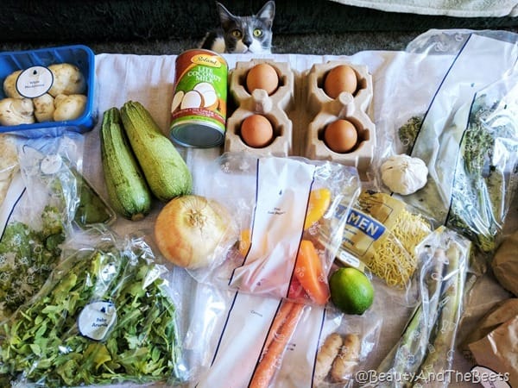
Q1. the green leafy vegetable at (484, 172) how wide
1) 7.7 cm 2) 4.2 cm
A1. 1

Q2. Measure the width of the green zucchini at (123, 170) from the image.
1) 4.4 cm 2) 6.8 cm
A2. 1

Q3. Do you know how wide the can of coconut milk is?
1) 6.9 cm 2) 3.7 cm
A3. 1

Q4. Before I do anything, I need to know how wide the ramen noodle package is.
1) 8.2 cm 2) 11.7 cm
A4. 2

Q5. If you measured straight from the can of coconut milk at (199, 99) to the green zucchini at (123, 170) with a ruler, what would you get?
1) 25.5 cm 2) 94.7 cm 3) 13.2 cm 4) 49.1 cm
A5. 3

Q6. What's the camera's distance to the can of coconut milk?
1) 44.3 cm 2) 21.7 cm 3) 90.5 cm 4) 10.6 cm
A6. 3

